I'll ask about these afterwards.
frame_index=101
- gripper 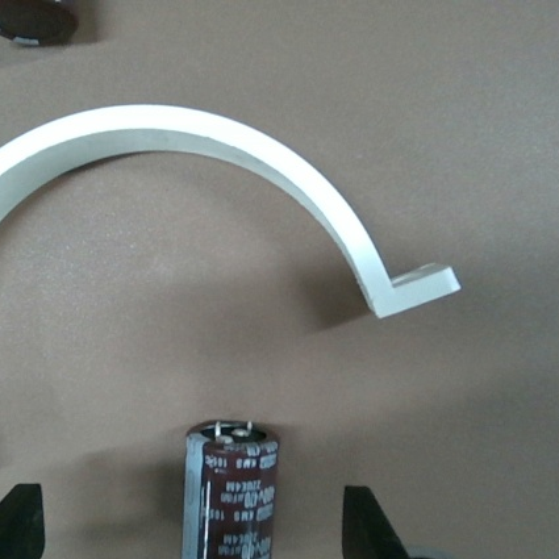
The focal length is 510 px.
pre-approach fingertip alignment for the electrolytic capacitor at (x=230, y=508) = 1.2 cm to the right / 0.8 cm up
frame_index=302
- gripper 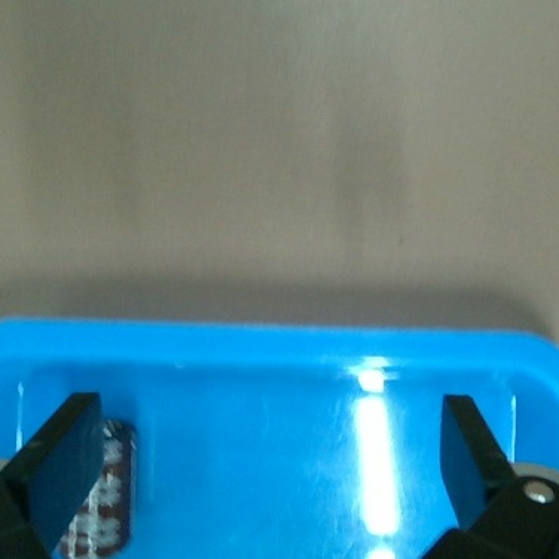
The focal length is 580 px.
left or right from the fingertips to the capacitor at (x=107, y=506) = left
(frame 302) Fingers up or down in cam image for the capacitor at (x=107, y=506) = down
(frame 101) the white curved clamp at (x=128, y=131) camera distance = 15.2 cm
